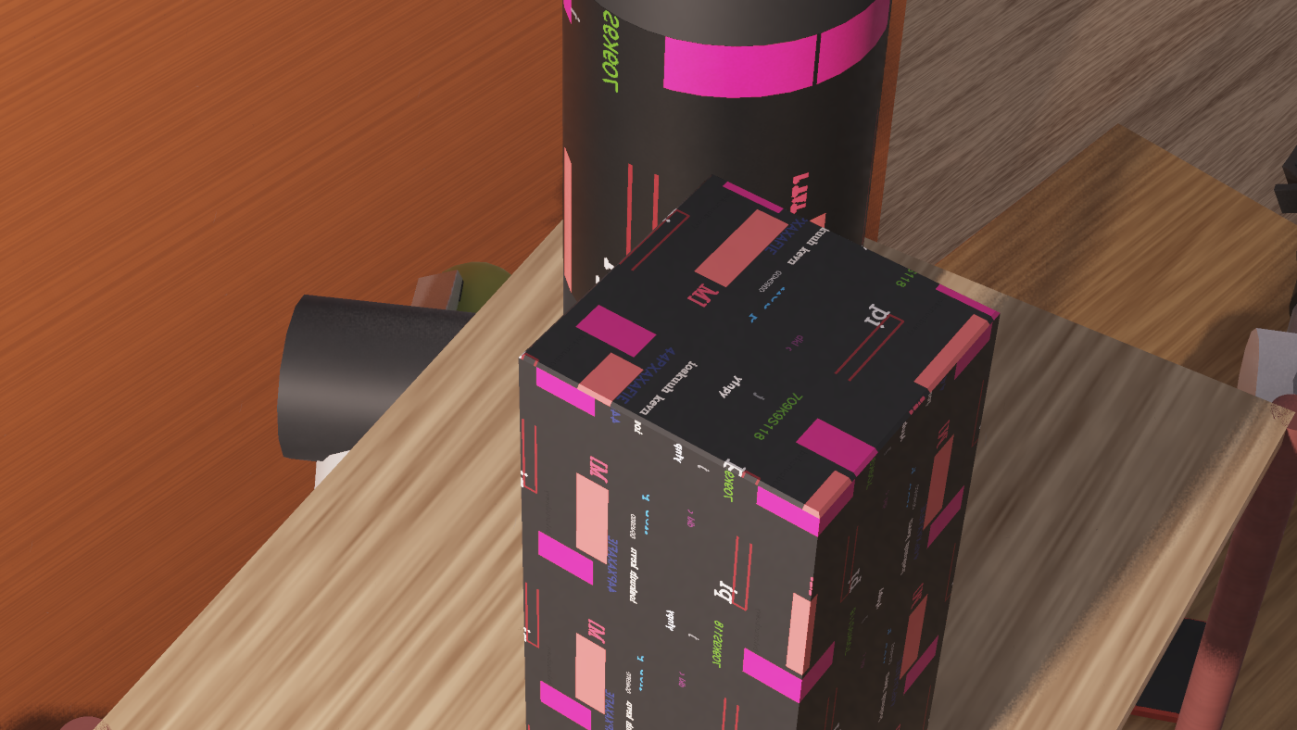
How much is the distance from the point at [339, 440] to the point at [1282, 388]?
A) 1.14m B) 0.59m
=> B
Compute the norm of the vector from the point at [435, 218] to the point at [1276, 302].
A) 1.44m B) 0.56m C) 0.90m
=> B
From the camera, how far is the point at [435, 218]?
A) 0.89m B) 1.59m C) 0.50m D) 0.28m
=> B
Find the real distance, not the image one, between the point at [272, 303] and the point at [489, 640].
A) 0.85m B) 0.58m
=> A
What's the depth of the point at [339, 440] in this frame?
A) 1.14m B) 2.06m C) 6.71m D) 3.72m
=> A
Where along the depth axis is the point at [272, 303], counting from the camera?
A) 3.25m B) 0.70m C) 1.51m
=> C
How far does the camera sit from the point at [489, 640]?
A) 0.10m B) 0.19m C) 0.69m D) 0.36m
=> C
